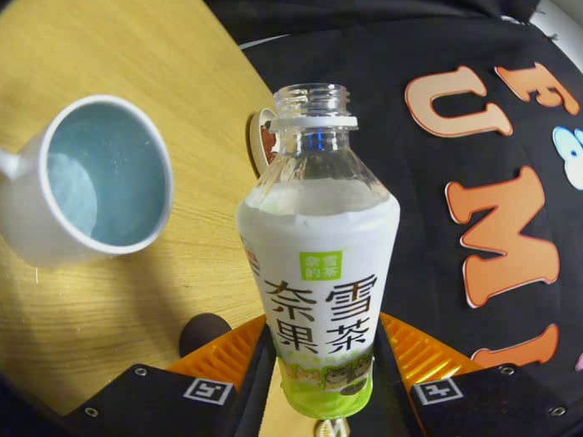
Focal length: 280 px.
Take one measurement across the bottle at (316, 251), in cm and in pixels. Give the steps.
Physical span ≈ 5.0 cm
Edges: (252, 269), (396, 229)
Span in the image = √((396 − 252)² + (269 − 229)²) = 149 px
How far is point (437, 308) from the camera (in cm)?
53.0
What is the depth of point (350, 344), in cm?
9.9
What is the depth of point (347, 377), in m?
0.108
